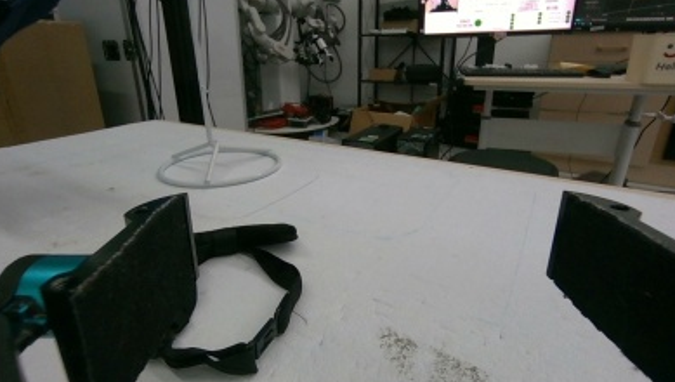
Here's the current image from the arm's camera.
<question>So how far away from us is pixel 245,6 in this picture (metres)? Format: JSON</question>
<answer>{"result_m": 2.51}</answer>
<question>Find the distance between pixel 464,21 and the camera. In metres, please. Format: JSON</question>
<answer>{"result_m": 1.59}</answer>
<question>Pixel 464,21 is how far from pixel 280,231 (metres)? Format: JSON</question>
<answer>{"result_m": 1.63}</answer>
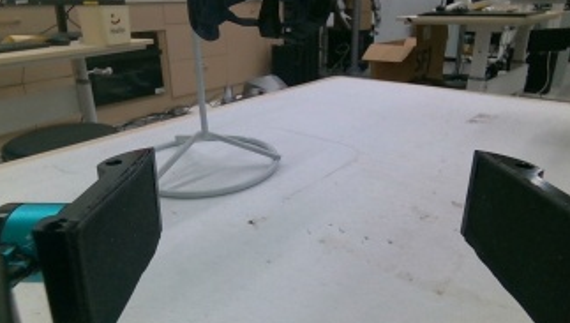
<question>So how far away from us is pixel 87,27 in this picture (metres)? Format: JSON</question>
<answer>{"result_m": 1.46}</answer>
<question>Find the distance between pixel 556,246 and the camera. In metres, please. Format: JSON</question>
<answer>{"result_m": 0.07}</answer>
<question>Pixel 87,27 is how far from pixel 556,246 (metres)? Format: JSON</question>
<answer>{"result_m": 1.70}</answer>
